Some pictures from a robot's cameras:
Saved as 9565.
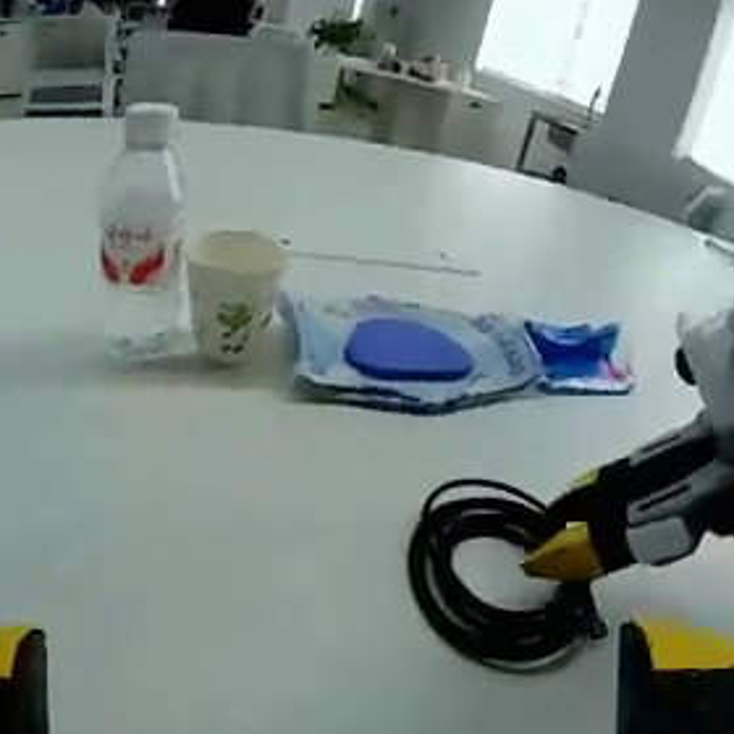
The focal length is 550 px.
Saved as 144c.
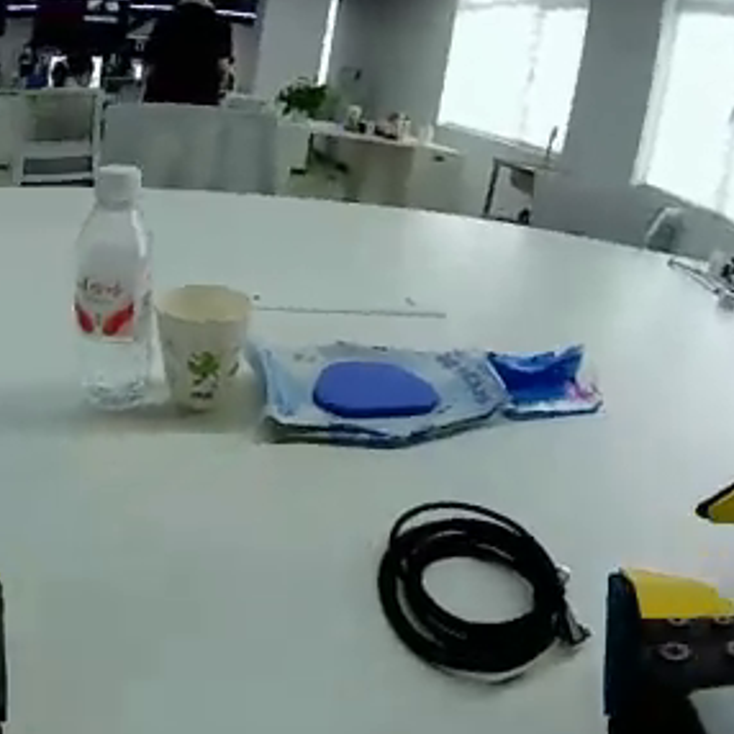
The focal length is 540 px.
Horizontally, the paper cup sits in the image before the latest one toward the left.
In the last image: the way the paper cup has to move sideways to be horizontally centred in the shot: right.
